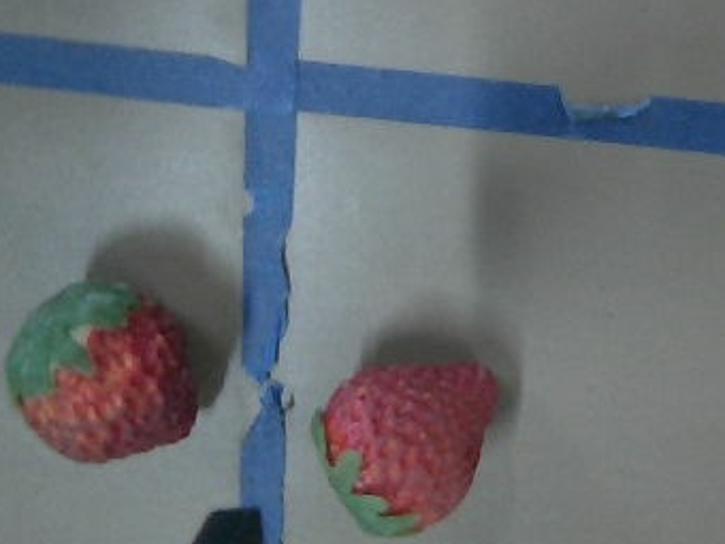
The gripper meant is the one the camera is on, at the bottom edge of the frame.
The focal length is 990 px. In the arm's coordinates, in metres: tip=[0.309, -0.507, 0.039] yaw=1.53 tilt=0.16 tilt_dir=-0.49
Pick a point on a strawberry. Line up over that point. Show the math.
Strawberry: pixel (101, 380)
Spot straight below the gripper: (561, 403)
Gap right in the image: about -0.080 m
Gap up in the image: about 0.018 m
Image right, in the arm's axes = (cos(yaw), sin(yaw)) = (cos(1.53), sin(1.53)) = (0.041, 0.999)
Image up, in the arm's axes = (-sin(yaw), cos(yaw)) = (-0.999, 0.041)
Move = gap right * image right + gap up * image up = -0.080 * (0.041, 0.999) + 0.018 * (-0.999, 0.041) = (-0.021, -0.079) m
New position = tip + move = (0.309, -0.507) + (-0.021, -0.079) = (0.288, -0.586) m
Distance to move = sqrt((-0.021)^2 + (-0.079)^2) = 0.082 m
Lined up before moving (within 0.02 m)? 0.082 >= 0.02, so no
